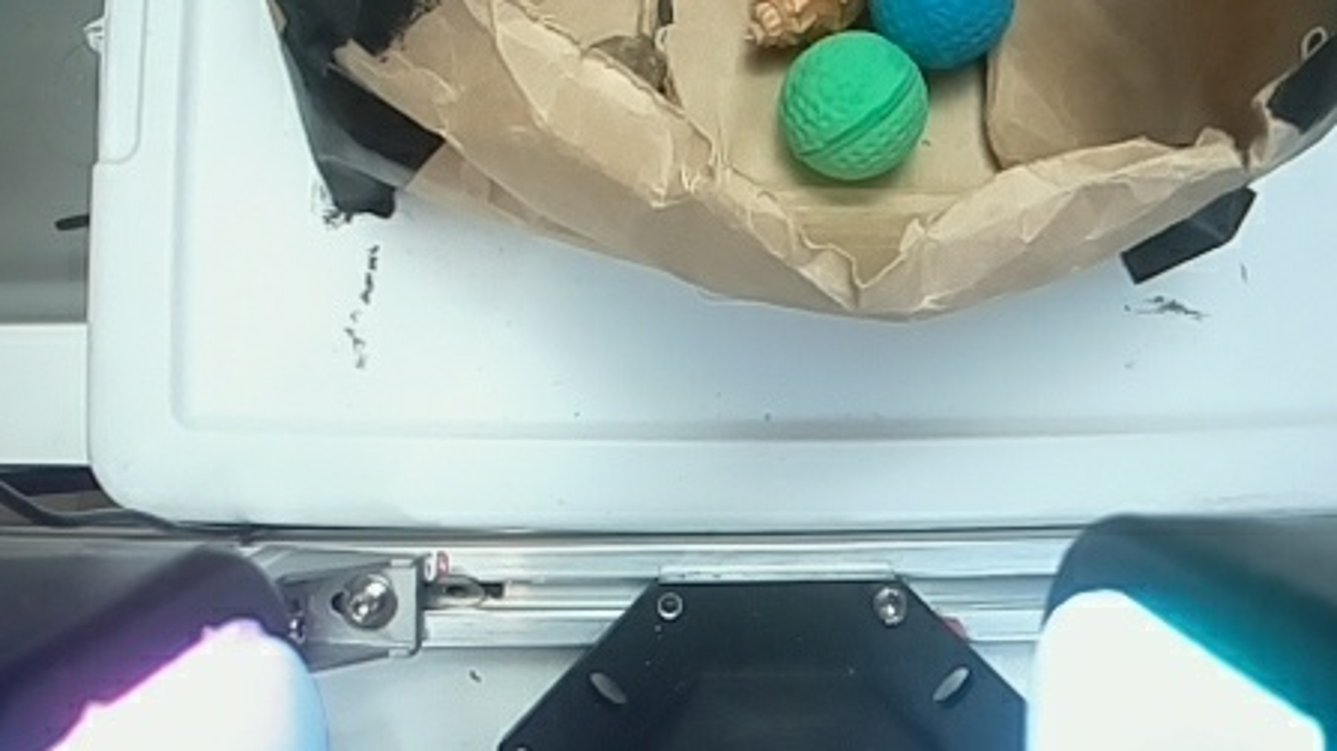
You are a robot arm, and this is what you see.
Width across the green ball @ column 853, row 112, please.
1.5 inches
